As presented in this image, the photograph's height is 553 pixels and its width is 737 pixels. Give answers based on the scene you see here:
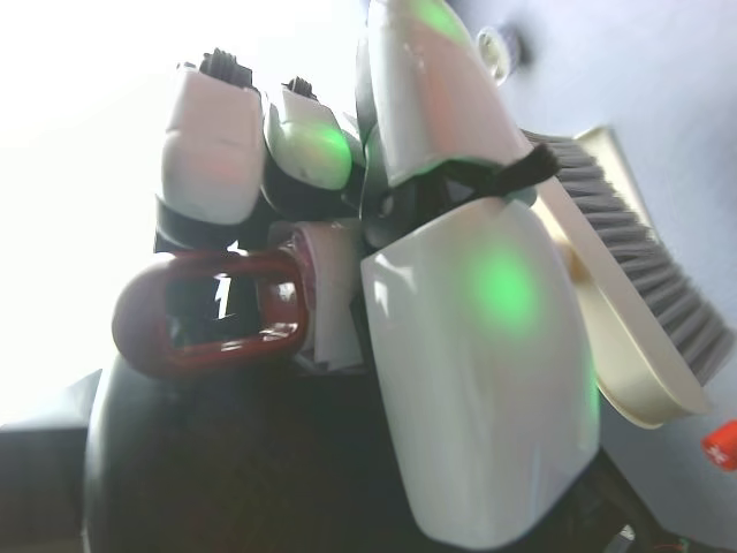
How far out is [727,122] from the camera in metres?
0.18

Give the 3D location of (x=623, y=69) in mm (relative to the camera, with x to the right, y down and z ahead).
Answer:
(157, -141, 216)

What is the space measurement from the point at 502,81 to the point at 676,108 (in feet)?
0.47

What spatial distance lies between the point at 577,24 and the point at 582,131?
7.5 centimetres

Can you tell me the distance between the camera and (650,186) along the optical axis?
243 mm

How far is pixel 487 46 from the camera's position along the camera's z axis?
29.7 centimetres

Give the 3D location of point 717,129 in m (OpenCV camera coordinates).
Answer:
(0.188, -0.090, 0.185)

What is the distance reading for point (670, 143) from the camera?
0.701ft

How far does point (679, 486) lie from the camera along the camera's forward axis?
0.44 meters

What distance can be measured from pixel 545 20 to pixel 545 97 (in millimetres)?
60

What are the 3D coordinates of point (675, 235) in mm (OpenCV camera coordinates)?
(216, -43, 249)

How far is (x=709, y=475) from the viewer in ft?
1.20

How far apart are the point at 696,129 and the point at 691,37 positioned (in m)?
0.05

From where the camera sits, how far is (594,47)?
0.23m

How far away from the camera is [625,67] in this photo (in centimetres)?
21.3

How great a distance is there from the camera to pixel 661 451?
1.427 feet
